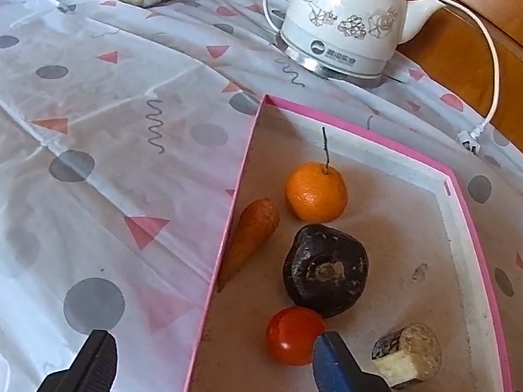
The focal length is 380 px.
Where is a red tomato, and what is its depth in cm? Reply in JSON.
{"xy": [294, 336], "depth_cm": 16.7}
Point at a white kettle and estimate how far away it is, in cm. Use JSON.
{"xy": [347, 10], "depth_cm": 35.6}
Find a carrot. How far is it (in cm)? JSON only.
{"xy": [248, 239], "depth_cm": 20.7}
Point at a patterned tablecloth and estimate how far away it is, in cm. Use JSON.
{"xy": [44, 128], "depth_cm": 25.3}
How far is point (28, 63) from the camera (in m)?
0.310
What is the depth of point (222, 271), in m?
0.200
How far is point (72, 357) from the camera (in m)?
0.169
